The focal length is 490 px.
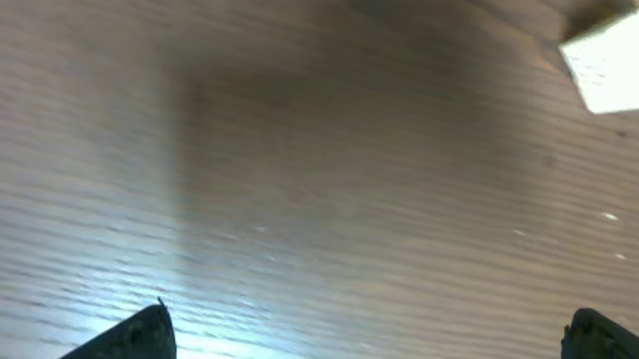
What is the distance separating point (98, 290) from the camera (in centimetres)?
16.6

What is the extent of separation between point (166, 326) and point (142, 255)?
7.6 centimetres

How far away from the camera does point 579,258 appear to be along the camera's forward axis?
0.194 meters

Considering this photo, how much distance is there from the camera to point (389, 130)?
0.179 metres

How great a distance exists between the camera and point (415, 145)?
0.181 metres

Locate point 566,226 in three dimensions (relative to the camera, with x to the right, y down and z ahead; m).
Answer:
(0.102, 0.020, 0.192)

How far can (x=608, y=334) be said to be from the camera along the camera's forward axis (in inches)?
3.00

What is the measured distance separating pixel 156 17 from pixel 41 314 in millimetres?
102

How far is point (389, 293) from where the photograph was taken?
0.181 meters

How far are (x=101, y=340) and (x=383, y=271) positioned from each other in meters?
0.116

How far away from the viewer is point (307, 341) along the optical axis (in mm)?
177

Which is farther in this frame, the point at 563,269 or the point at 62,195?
the point at 563,269

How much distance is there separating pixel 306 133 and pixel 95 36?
7.5 centimetres

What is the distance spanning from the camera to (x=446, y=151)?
0.183m

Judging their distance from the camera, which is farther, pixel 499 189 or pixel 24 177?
pixel 499 189

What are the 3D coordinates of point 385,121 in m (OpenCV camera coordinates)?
(0.025, -0.021, 0.179)

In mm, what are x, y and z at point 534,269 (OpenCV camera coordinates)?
(88, 37, 190)

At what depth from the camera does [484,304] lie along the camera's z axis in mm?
187

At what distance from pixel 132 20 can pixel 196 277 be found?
0.088 meters

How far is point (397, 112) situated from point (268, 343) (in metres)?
0.095
